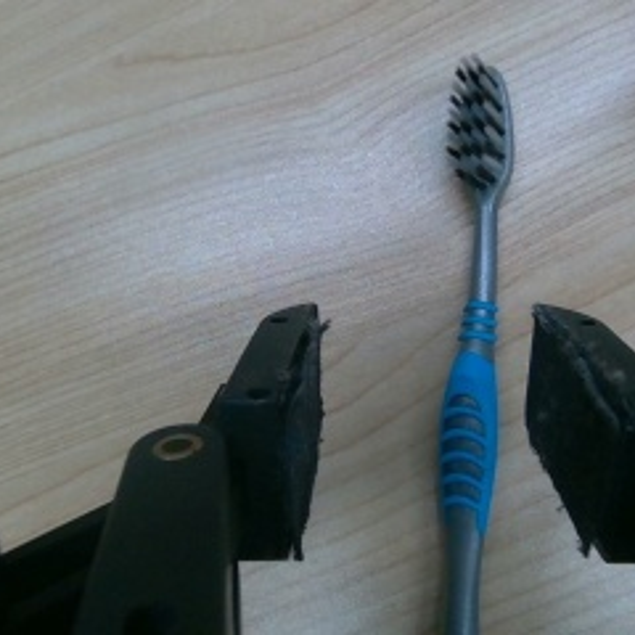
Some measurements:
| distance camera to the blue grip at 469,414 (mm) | 124 |
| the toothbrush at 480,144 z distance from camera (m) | 0.127 |
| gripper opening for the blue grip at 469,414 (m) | 0.012 |
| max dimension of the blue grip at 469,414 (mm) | 33 |
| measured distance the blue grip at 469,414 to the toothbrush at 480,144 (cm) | 5.9 |
